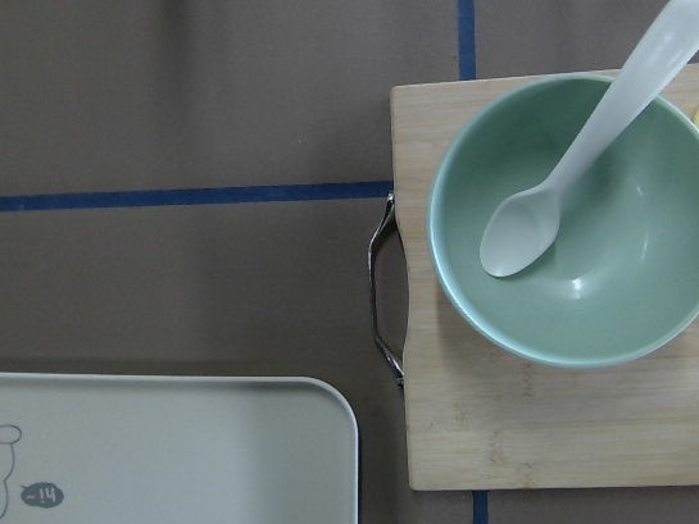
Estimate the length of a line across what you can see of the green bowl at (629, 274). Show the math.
True size ≈ 13.3 cm
Opposite edges: (579, 76), (579, 367)
Size in pixels = 367 - 76 = 291 px
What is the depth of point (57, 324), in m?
0.378
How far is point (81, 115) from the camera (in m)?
0.380
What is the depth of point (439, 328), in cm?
34.5
